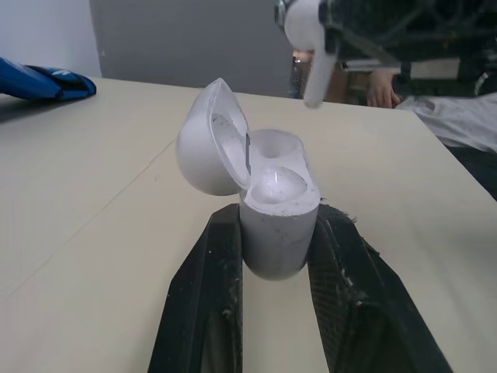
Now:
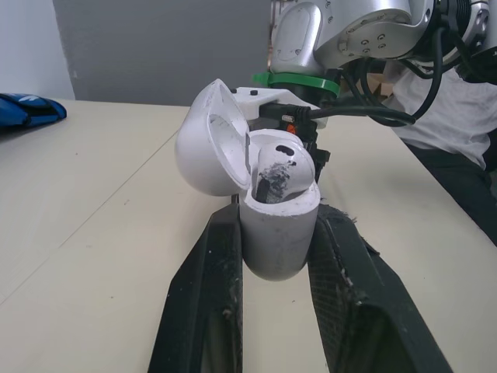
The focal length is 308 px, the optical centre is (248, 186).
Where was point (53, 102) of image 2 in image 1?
[84, 77]
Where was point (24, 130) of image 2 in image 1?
[55, 104]
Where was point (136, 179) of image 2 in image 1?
[167, 158]
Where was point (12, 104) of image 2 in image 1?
[46, 77]
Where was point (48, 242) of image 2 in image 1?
[84, 214]
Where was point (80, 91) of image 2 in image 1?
[107, 69]
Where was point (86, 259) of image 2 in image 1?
[122, 232]
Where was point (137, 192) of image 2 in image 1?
[168, 170]
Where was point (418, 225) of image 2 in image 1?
[456, 221]
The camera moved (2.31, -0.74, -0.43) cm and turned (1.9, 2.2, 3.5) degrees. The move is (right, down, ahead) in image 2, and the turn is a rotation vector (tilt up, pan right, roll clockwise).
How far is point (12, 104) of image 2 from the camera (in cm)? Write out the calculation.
Match in image 1: (46, 77)
Lens distortion: small
Corrected for the turn = (46, 77) rotated by (-1.9, -2.2, -3.5) degrees = (25, 99)
Disparity in x = 25 - 12 = 13 px
Pixels from centre = 25 - 248 = -223 px
Depth = (focal length · move right - pixels from centre · move ahead) / disparity = (308 · 2.31 - (-223) · (-0.43)) / 13 = (711.48 - 95.89) / 13 = 615.59 / 13 = 47.4 cm
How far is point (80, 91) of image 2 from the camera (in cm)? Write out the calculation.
Match in image 1: (107, 69)
Lens distortion: small
Corrected for the turn = (107, 69) rotated by (-1.9, -2.2, -3.5) degrees = (87, 88)
Disparity in x = 87 - 80 = 7 px, too small to triangulate
Estimated depth ≈ 80.0 cm
